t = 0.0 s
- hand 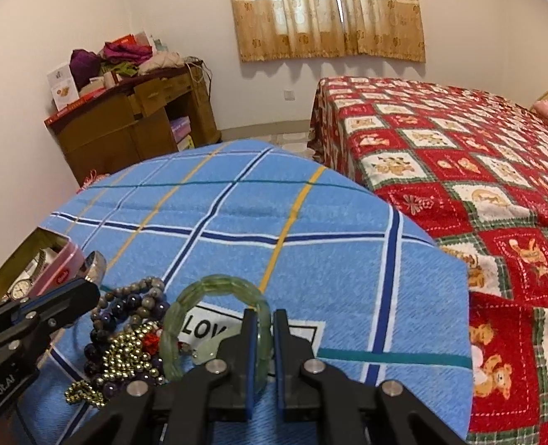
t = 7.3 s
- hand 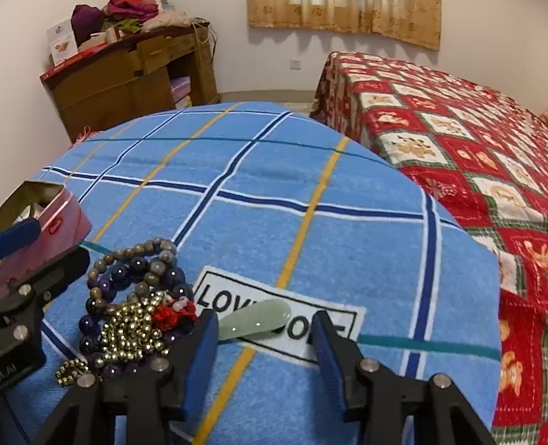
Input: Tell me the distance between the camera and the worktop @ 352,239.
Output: approx. 14.1 centimetres
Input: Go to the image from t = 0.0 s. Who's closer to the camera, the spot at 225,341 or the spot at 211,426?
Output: the spot at 211,426
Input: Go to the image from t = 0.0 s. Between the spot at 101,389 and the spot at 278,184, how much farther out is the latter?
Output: approx. 14.0 centimetres
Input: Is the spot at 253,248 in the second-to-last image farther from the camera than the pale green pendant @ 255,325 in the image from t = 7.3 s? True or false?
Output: true
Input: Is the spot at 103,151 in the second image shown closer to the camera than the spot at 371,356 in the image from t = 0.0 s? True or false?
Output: false
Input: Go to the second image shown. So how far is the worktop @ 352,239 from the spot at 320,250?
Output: approx. 2.0 centimetres
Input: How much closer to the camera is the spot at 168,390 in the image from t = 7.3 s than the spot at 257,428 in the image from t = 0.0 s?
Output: 2.8 centimetres
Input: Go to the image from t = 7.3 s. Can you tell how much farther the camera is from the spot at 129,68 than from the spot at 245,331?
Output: approx. 71.3 centimetres
